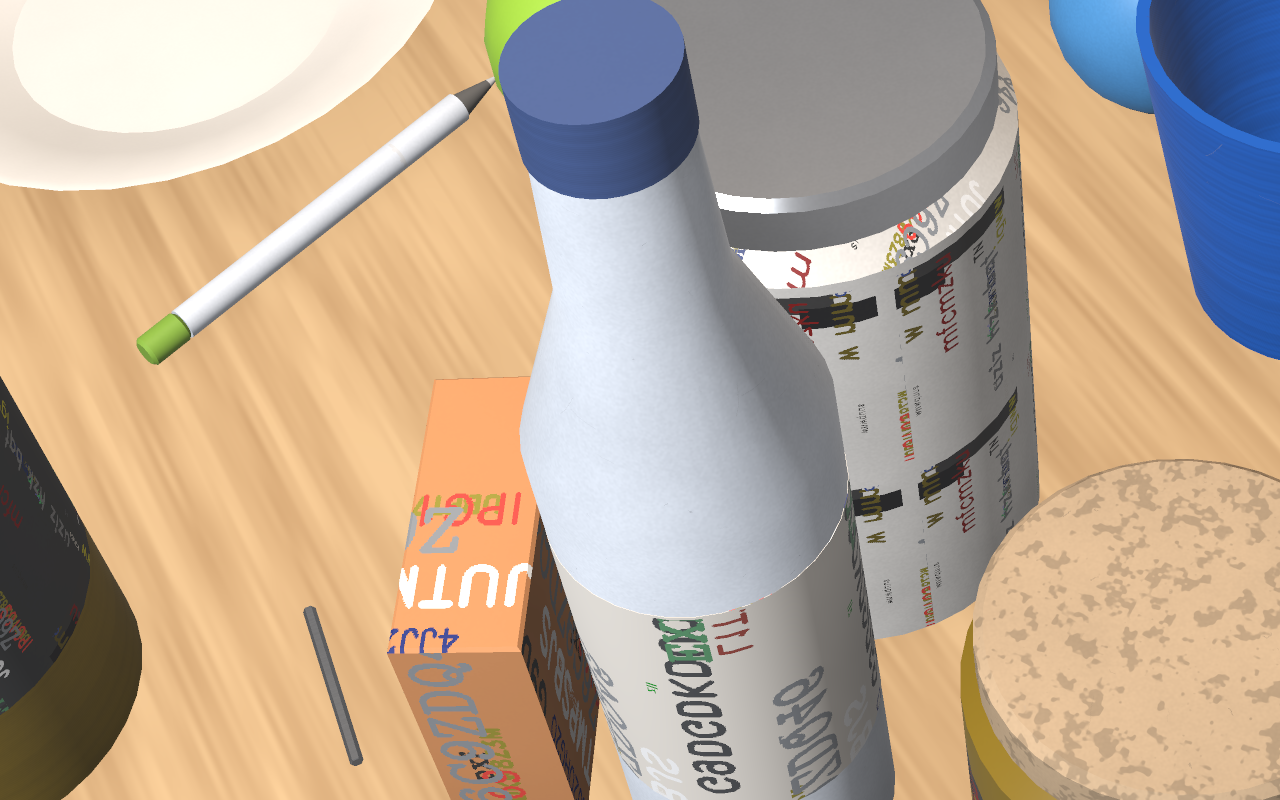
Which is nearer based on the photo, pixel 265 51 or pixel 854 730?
pixel 854 730

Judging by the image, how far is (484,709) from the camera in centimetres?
53.6

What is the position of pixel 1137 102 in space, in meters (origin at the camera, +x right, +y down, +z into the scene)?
(0.131, -0.078, 0.662)

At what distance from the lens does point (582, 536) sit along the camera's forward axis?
0.459 m

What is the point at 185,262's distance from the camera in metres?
0.710

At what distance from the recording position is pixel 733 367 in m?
0.437

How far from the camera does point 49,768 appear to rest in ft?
1.951

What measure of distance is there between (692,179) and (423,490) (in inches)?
6.17

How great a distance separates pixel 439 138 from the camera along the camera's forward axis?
0.719 meters

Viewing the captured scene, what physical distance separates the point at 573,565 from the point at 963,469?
115mm

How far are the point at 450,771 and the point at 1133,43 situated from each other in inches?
10.15

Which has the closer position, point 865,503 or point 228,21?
point 865,503

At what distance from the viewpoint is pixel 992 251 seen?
51.0 centimetres

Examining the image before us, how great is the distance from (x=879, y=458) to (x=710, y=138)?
8.5cm

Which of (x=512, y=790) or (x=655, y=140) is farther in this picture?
(x=512, y=790)

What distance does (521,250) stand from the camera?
69.2 cm

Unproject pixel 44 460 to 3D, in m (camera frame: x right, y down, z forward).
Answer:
(-0.138, 0.014, 0.579)
